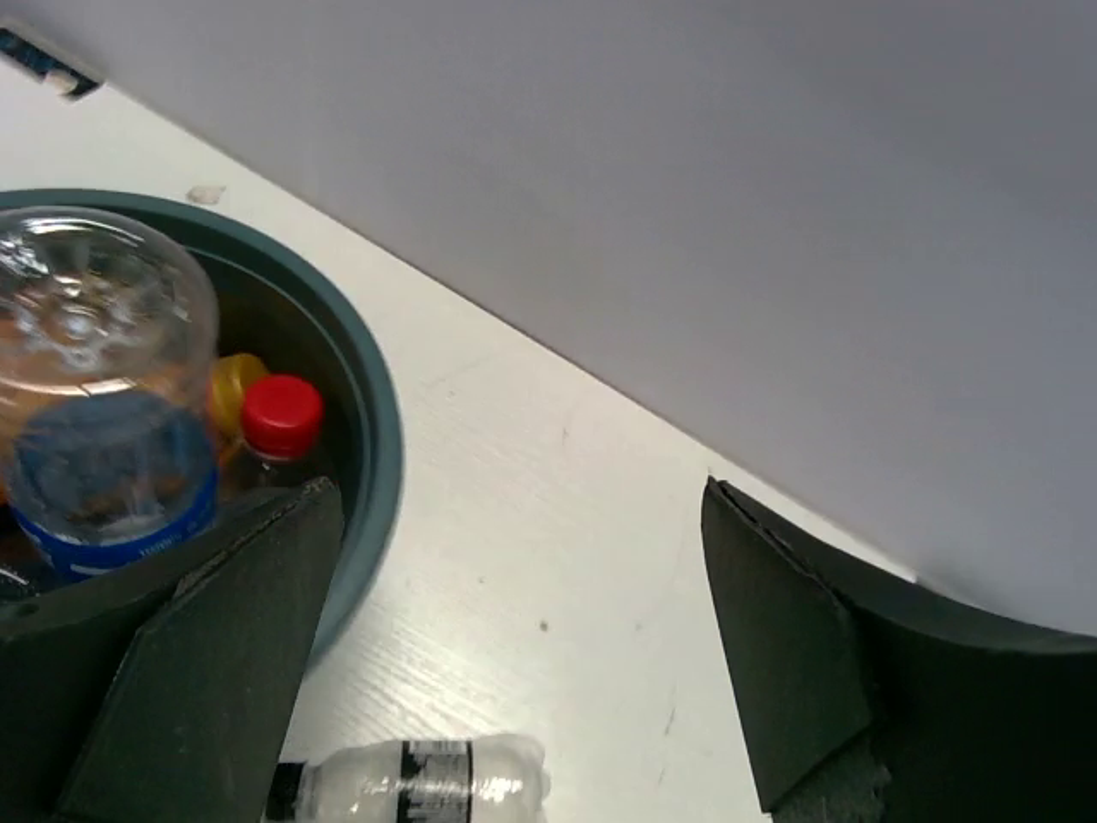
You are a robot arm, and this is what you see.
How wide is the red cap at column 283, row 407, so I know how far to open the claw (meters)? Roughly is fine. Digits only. 0.03
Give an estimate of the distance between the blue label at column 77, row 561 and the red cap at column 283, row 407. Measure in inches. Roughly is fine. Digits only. 3
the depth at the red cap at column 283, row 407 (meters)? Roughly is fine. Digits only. 0.27
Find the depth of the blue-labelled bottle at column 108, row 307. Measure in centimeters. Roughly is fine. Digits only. 18
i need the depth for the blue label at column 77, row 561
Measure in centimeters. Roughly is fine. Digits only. 23
